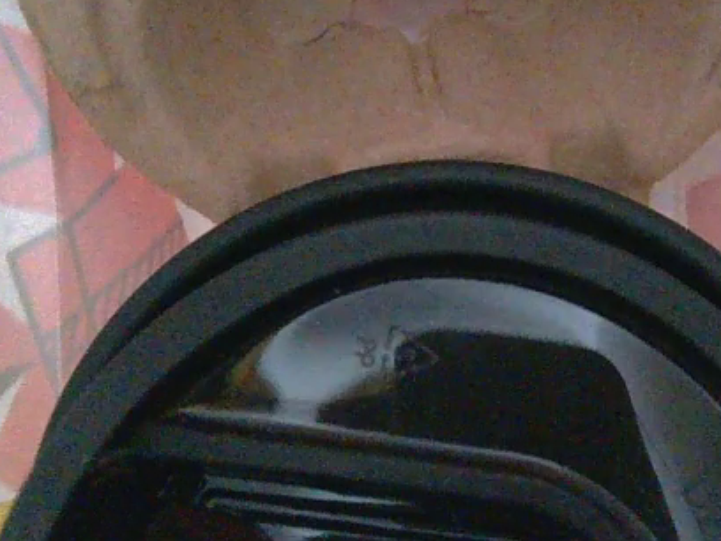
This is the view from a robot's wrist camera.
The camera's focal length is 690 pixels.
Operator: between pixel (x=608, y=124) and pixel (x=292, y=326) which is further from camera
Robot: pixel (x=608, y=124)
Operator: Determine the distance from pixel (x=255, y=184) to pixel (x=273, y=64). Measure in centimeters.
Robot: 1.8 cm
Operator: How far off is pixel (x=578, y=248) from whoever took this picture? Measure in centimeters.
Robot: 6.6 cm
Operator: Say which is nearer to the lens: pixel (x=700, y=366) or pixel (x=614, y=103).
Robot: pixel (x=700, y=366)
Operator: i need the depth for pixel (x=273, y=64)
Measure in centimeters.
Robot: 10.3 cm
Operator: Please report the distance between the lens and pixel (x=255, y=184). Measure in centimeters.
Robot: 10.5 cm
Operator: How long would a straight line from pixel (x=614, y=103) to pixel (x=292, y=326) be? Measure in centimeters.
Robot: 6.1 cm
